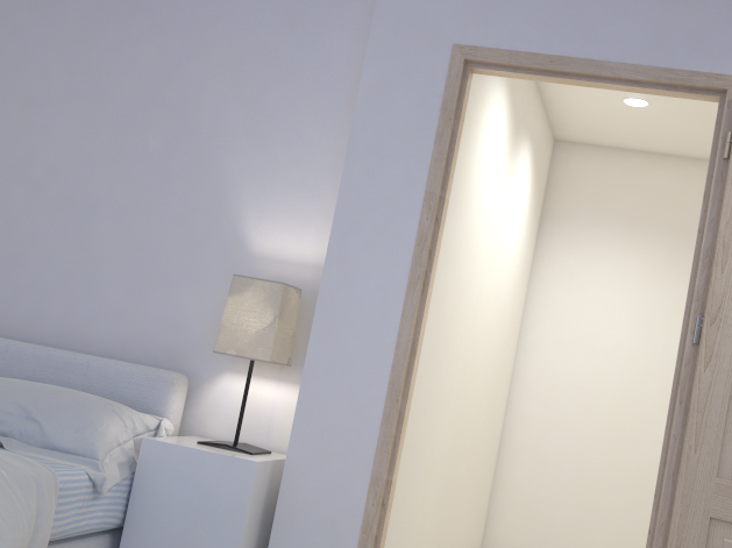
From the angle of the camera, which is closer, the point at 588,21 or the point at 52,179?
the point at 588,21

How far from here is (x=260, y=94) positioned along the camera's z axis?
3.90 m

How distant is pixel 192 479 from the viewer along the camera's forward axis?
10.9 feet

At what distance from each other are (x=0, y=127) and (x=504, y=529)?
3.47 metres

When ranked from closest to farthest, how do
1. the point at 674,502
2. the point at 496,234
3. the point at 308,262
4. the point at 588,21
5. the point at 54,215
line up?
1. the point at 674,502
2. the point at 588,21
3. the point at 308,262
4. the point at 54,215
5. the point at 496,234

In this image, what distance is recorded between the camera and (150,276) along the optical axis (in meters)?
3.91

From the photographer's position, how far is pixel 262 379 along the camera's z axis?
374 cm

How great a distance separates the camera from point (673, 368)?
5740mm

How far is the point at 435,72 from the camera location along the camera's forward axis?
3.41 metres

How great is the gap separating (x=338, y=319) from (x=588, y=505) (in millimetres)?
2970

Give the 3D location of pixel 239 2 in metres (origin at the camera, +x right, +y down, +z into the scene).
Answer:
(-0.48, -1.03, 3.98)

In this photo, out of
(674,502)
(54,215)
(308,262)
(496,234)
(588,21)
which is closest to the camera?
(674,502)

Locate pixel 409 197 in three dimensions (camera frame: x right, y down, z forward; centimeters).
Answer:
(14, -25, 338)

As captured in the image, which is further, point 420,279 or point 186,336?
point 186,336

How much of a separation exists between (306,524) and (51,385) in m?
0.99

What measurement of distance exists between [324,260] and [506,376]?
90.7 inches

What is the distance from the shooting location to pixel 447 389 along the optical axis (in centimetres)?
413

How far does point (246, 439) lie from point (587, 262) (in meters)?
2.89

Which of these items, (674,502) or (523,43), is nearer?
(674,502)

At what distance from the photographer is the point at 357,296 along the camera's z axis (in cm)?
338

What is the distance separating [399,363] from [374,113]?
840 mm

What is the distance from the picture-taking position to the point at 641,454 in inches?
225

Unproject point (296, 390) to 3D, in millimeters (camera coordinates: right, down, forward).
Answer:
(-247, 416, 3700)
